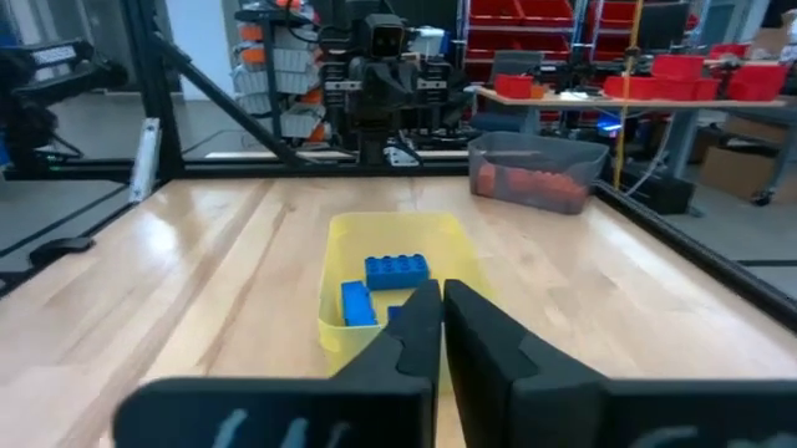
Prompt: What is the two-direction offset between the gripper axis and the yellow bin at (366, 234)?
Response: The gripper should go 4.5 cm left and 9.7 cm down.

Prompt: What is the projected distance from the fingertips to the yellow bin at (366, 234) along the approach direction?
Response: 28.7 cm in the pointing direction.

